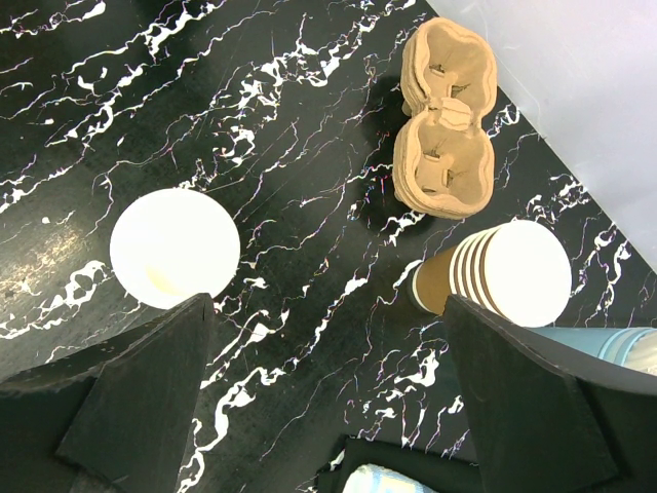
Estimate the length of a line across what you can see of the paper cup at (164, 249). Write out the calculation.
Physical size ≈ 8.7 cm
Endpoints: (112, 263), (236, 230)
Apparent size = √((236 - 112)² + (263 - 230)²) = 128 px
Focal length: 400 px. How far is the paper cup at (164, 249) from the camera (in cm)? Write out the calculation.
Depth = focal length × physical size / apparent size = 400 × 8.7 / 128 = 27.2 cm
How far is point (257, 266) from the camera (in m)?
0.396
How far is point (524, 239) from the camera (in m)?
0.330
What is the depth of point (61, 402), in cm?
6.6
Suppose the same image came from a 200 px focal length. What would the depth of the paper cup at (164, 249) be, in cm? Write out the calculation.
Depth = focal length × physical size / apparent size = 200 × 8.7 / 128 = 13.6 cm
